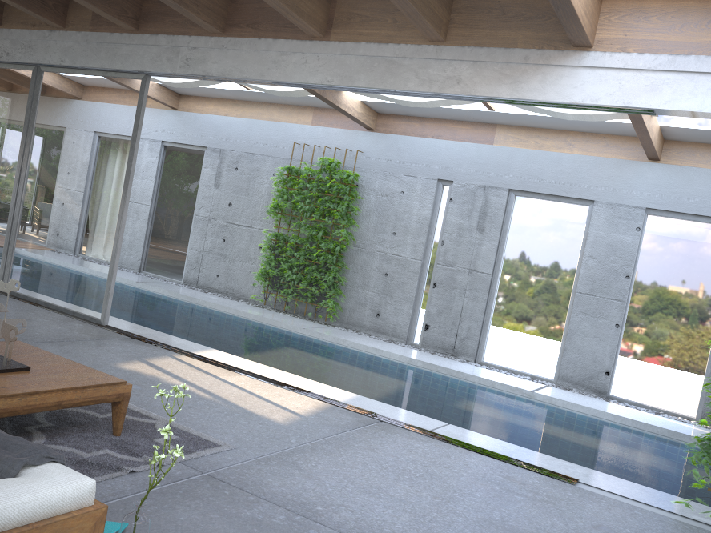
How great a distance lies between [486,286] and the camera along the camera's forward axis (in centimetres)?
991

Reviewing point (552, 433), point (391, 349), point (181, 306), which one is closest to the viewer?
point (552, 433)

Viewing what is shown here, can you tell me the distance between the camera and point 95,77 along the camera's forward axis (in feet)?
26.3

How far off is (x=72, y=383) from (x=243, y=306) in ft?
24.0

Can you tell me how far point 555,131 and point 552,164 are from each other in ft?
1.57

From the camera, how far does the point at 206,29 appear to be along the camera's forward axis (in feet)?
22.5

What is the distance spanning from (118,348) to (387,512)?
149 inches

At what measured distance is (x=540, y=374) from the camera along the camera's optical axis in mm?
9539

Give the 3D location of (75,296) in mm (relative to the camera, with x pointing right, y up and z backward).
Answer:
(-3118, -335, -7984)

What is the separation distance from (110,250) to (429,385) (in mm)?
3847

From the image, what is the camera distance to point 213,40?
274 inches

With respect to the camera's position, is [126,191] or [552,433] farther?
[126,191]

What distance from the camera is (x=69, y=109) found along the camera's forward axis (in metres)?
8.21

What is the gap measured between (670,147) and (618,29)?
4.39 m

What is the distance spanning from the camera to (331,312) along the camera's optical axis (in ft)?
36.0

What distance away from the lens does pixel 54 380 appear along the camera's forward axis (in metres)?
4.07

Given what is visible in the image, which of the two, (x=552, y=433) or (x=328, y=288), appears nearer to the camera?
(x=552, y=433)

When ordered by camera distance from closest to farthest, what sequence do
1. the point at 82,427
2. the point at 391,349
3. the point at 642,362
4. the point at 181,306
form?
the point at 82,427 < the point at 642,362 < the point at 391,349 < the point at 181,306

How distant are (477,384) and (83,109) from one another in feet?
18.5

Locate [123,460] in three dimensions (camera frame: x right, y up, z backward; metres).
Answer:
(-1.29, -1.08, -3.97)

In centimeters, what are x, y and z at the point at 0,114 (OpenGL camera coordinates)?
(-436, 186, -884)

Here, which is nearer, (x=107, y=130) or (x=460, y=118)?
(x=107, y=130)

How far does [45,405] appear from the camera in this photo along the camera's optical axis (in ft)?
12.6
